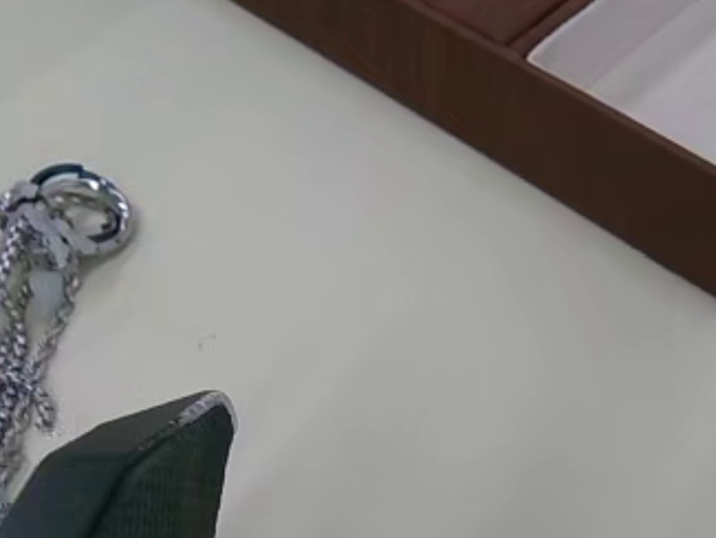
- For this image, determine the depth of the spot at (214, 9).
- 242 mm
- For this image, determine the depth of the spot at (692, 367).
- 162 mm
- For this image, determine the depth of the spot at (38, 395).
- 166 mm
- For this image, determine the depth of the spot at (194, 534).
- 89 mm
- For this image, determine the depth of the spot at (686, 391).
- 158 mm
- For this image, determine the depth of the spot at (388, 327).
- 172 mm
